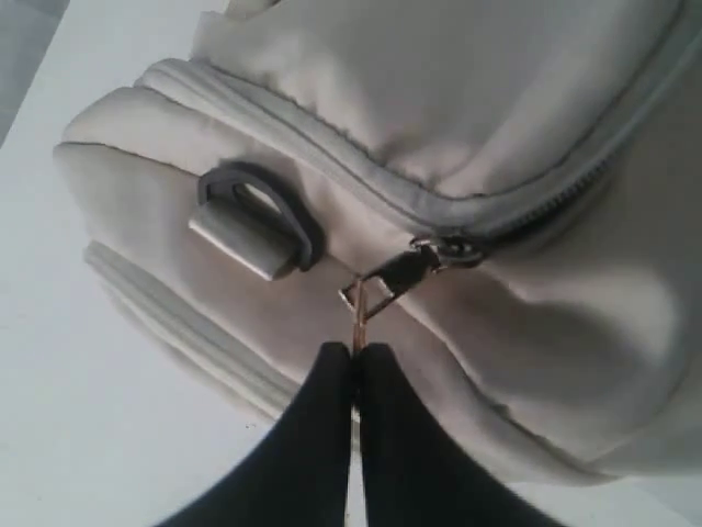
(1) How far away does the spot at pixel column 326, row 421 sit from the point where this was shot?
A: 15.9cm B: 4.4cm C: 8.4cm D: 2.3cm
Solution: C: 8.4cm
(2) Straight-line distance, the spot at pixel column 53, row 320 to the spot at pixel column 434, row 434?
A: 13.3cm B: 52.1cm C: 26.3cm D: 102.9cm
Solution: B: 52.1cm
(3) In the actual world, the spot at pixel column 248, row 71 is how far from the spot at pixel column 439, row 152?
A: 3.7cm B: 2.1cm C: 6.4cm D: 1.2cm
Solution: C: 6.4cm
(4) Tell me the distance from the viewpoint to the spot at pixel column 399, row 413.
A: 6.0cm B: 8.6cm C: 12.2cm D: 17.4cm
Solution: B: 8.6cm
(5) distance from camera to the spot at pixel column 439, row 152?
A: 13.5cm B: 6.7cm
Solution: A: 13.5cm
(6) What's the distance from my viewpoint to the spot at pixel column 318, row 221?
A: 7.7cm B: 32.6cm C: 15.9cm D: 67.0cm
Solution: C: 15.9cm
